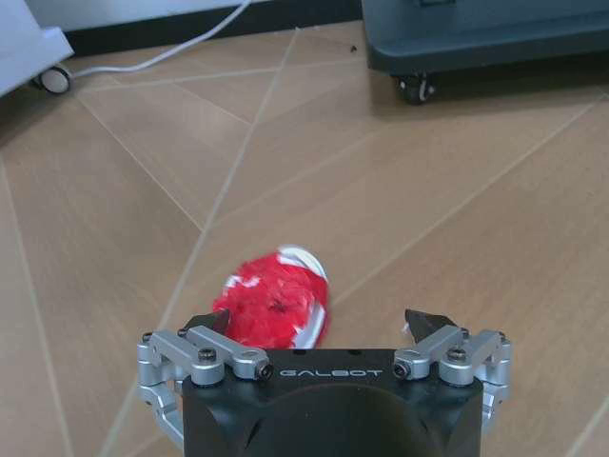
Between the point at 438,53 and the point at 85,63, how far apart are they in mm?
811

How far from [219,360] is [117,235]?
27.2 centimetres

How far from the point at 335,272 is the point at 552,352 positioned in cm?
13.8

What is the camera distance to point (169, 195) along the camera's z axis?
1.262 ft

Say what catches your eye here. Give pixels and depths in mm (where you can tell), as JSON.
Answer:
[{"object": "white cable", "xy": [172, 52]}, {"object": "floor", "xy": [428, 190], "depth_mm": 327}, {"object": "stand", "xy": [476, 39], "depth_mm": 353}]

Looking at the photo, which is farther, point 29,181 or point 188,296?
point 29,181

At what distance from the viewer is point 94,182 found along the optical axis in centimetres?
43.0

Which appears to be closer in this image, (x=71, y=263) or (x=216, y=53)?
(x=71, y=263)

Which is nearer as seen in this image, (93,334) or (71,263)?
(93,334)

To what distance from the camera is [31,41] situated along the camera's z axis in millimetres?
593

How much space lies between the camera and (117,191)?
0.41m

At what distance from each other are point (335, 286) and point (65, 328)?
0.659ft

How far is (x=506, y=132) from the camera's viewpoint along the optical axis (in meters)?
0.38

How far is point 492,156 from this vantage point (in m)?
0.35

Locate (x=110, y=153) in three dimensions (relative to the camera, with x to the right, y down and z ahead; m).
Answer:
(-0.246, -0.103, 0.479)

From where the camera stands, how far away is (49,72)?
0.67 m

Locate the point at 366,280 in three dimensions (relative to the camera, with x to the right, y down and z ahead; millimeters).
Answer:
(46, 33, 264)

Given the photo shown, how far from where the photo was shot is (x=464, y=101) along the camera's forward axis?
0.44 meters
